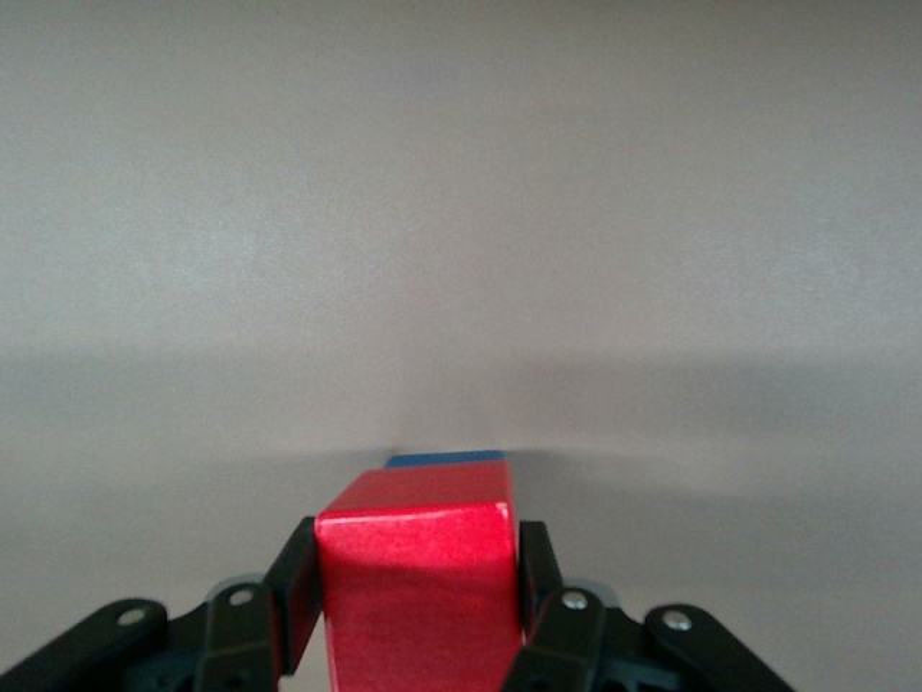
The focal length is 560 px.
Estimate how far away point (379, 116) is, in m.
0.224
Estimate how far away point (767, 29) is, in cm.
21.5
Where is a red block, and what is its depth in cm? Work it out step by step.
Position in the image: (418, 541)
Edge pixels: (323, 589), (515, 574)
Apparent span = √((515 - 323)² + (589 - 574)²) = 193 px
Real span ≈ 4.9 cm
Distance from the camera = focal length × real span / apparent span = 560 × 4.9 / 193 = 14.2 cm
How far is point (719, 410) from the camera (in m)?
0.226
